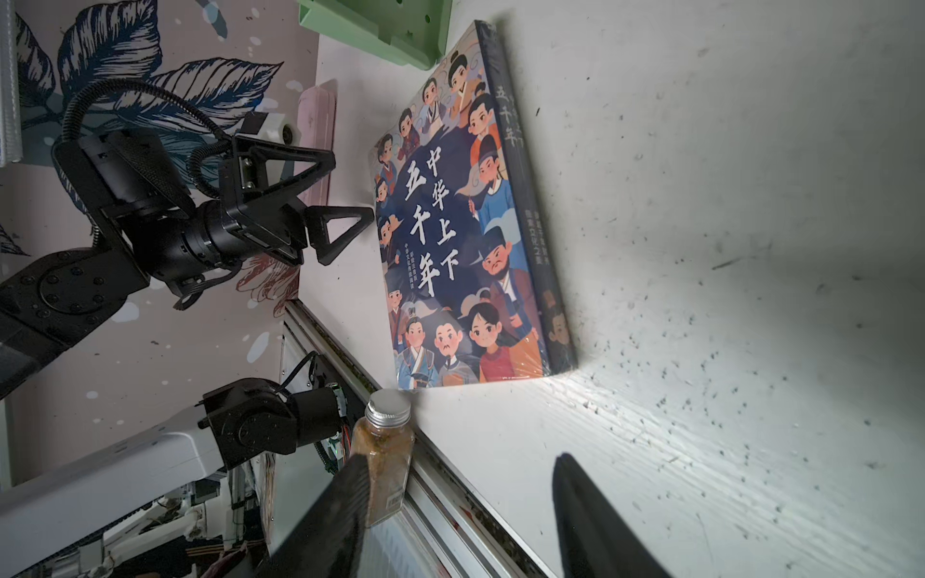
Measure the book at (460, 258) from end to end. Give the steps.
Actual size ≈ 23.2 cm
Opposite edges: (421, 88), (489, 381)
Apparent size = √((489 − 421)² + (381 − 88)²) = 301 px
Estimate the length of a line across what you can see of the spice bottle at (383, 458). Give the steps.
Actual size ≈ 5.7 cm
Opposite edges: (351, 452), (409, 463)
Apparent size = √((409 − 351)² + (463 − 452)²) = 59 px
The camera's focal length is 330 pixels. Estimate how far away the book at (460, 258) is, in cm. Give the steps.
Distance from the camera = focal length × actual size ÷ apparent size = 330 × 23.2 ÷ 301 = 25.4 cm
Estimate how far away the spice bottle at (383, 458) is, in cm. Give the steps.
Distance from the camera = focal length × actual size ÷ apparent size = 330 × 5.7 ÷ 59 = 31.9 cm
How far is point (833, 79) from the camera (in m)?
0.126
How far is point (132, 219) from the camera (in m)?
0.289
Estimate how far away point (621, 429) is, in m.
0.183
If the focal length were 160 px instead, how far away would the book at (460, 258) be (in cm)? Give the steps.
Distance from the camera = focal length × actual size ÷ apparent size = 160 × 23.2 ÷ 301 = 12.3 cm
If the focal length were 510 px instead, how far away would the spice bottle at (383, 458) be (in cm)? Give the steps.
Distance from the camera = focal length × actual size ÷ apparent size = 510 × 5.7 ÷ 59 = 49.3 cm
